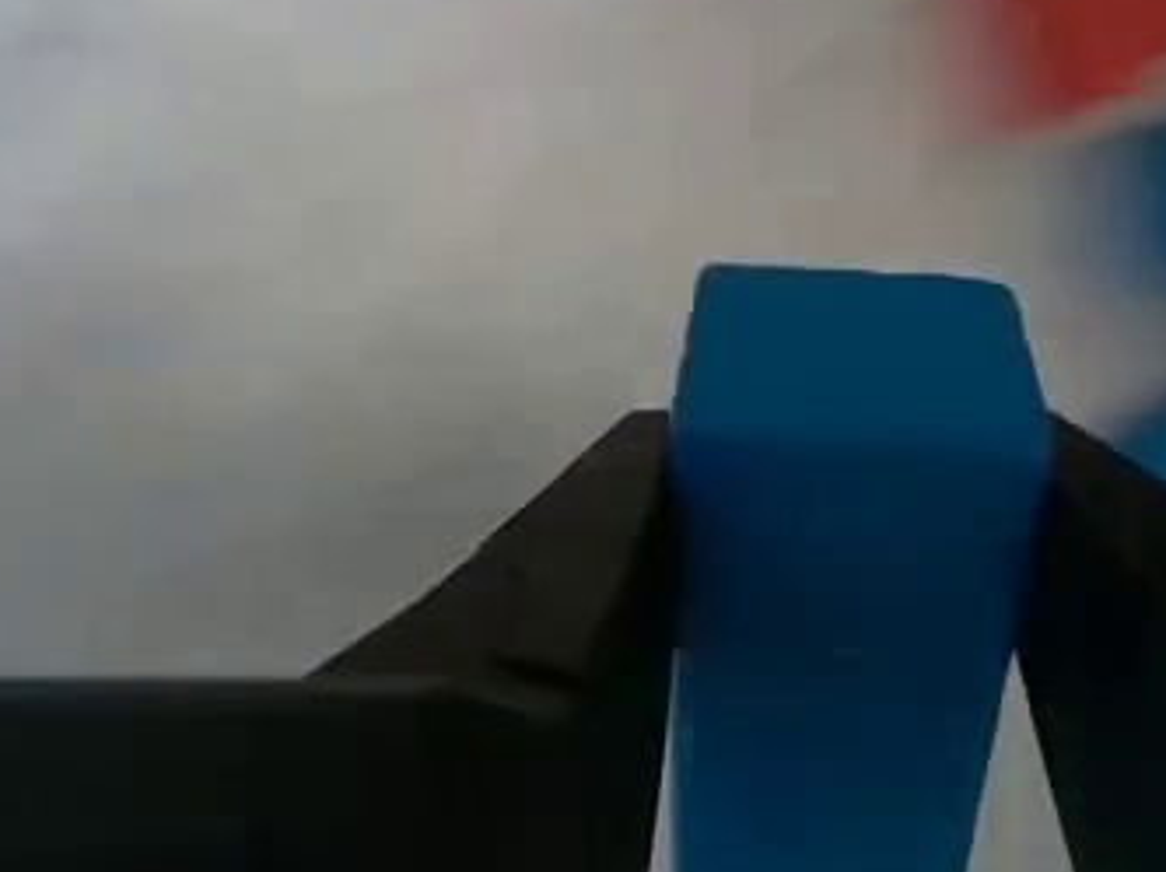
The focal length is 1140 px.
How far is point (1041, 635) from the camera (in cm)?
8.9
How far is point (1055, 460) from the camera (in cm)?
9.0
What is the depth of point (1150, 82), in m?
0.232
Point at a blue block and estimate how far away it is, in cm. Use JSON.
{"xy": [859, 428], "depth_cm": 8.4}
